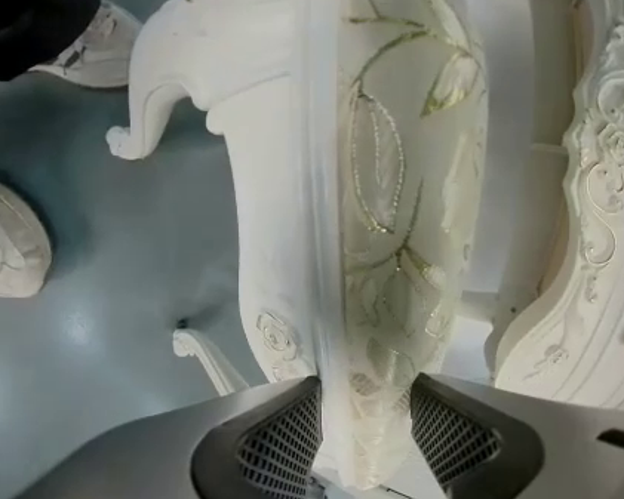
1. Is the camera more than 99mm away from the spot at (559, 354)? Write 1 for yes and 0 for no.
1
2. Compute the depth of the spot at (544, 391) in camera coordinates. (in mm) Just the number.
163
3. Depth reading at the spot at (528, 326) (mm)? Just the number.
184
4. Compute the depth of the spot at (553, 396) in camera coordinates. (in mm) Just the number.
155
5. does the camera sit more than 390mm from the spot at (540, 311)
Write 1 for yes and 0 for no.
0
